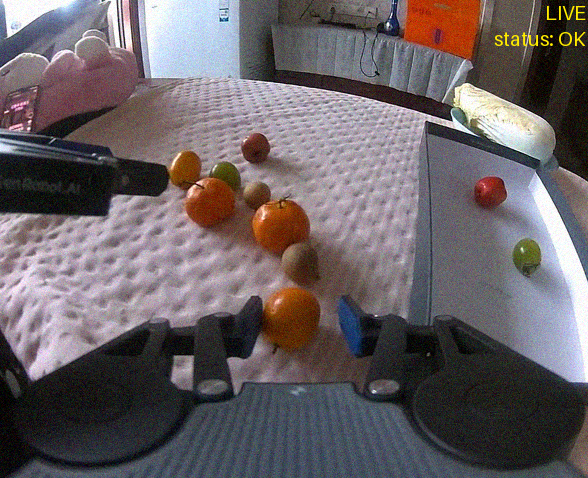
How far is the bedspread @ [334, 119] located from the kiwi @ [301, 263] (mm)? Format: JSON {"answer_mm": 294}
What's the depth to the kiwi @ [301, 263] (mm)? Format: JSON {"answer_mm": 183}
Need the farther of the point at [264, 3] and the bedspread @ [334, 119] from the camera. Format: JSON {"answer": "point at [264, 3]"}
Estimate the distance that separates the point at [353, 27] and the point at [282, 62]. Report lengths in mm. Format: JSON {"answer_mm": 562}
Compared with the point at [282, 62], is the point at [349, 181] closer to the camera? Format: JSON {"answer": true}
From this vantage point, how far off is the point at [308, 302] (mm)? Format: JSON {"answer_mm": 136}
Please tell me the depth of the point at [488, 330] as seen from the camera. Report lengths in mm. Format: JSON {"answer_mm": 162}
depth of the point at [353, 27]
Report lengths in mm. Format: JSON {"answer_mm": 1577}
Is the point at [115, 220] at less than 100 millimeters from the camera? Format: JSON {"answer": false}
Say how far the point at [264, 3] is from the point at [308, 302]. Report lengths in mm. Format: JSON {"answer_mm": 2089}
